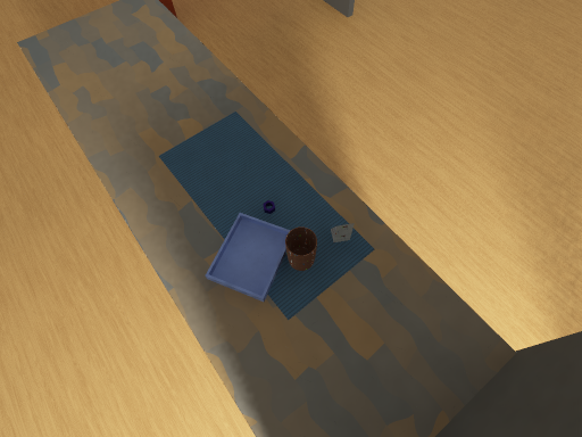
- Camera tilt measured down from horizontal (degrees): 61
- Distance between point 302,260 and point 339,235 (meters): 0.135
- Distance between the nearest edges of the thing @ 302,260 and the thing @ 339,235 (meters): 0.061
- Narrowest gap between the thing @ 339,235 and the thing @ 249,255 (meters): 0.103
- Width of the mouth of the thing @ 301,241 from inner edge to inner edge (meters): 0.073
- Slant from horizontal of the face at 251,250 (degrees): 0
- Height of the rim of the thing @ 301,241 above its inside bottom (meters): 0.106
